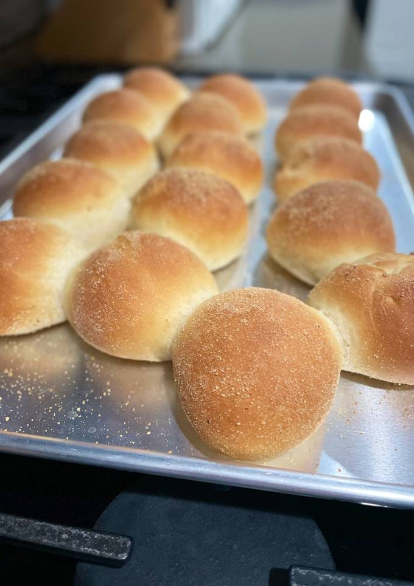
| d(the spot at pixel (x=393, y=471), the bread roll at (x=255, y=371)) | 8.0 centimeters |
| depth reading for the spot at pixel (x=228, y=426) | 34.0 centimeters |
| the bread roll at (x=255, y=371) depth | 34.5 centimeters |
| camera depth of the spot at pixel (x=100, y=386) | 38.8 centimeters |
